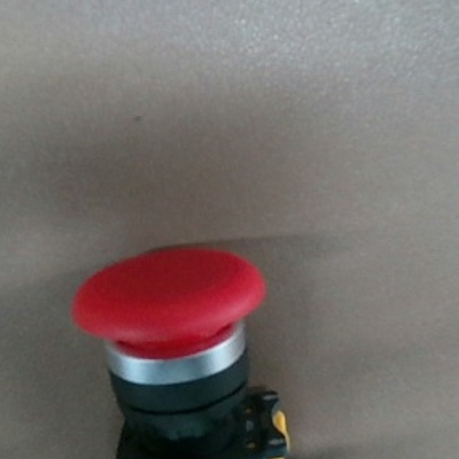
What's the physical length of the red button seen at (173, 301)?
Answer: 3.7 centimetres.
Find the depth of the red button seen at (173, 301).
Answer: 11.9 centimetres.
